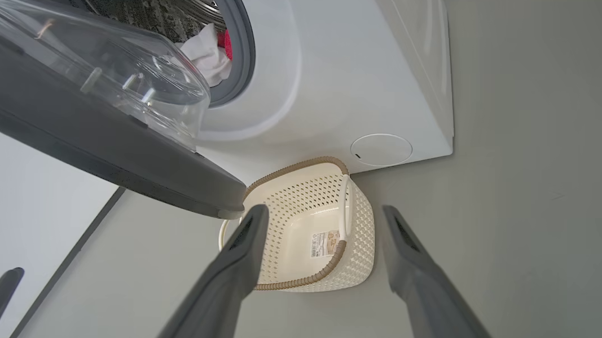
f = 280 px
- Which one's nearer, the grey rubber seal at (244, 39) or point (488, 58)?
- The grey rubber seal at (244, 39)
- Which one's nearer, point (538, 51) or point (499, 281)?
- Point (499, 281)
- Which one's nearer, point (479, 253) or point (305, 324)?
- Point (479, 253)
